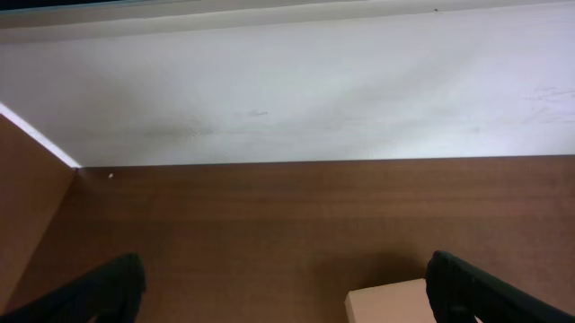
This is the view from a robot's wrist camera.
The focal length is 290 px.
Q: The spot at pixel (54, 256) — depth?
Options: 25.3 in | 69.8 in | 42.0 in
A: 25.3 in
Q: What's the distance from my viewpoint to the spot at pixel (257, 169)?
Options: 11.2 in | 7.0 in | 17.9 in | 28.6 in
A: 28.6 in
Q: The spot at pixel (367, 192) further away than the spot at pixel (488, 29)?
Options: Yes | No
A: Yes
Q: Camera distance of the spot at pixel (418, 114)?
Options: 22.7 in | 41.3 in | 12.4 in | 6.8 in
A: 22.7 in
